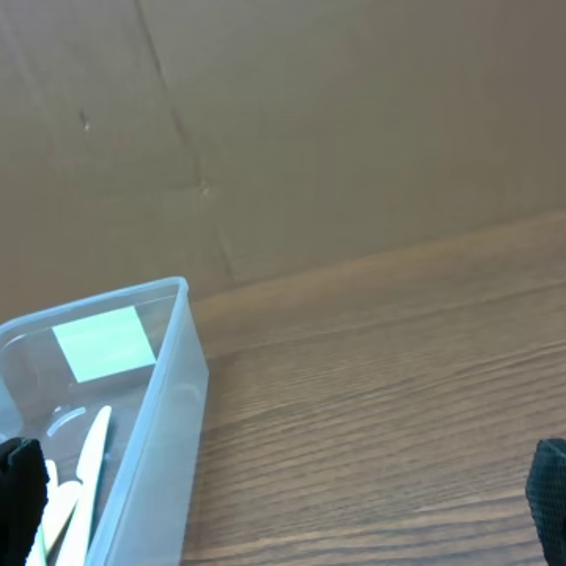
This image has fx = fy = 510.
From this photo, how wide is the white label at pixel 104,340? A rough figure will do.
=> 0.08 m
